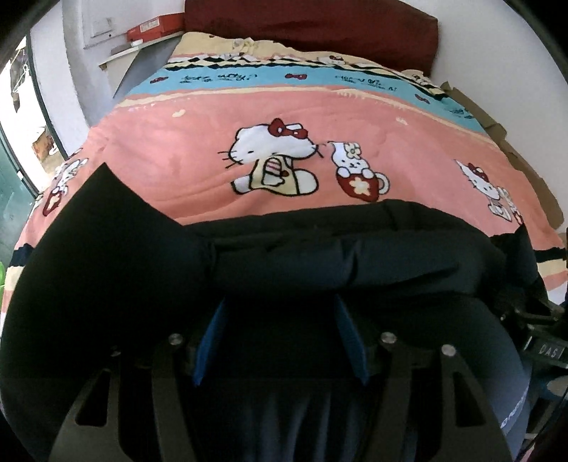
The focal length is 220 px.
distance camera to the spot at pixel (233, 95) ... 44.8 centimetres.
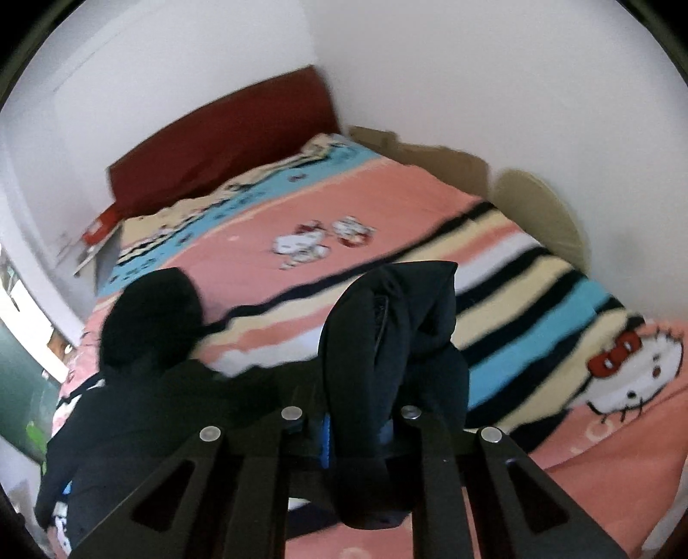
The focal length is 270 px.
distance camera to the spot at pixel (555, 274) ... 32.0 centimetres.
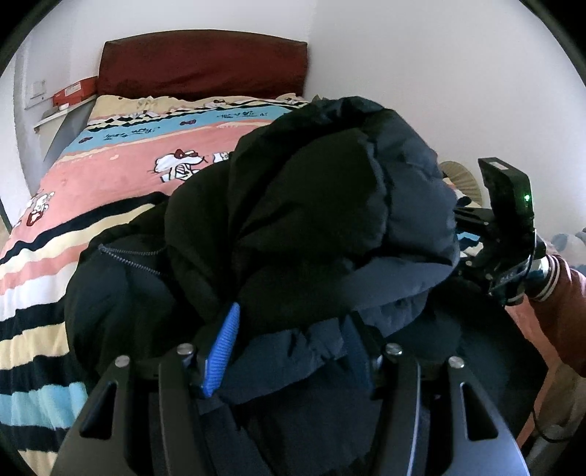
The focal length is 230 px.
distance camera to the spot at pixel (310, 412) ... 13.1 centimetres.
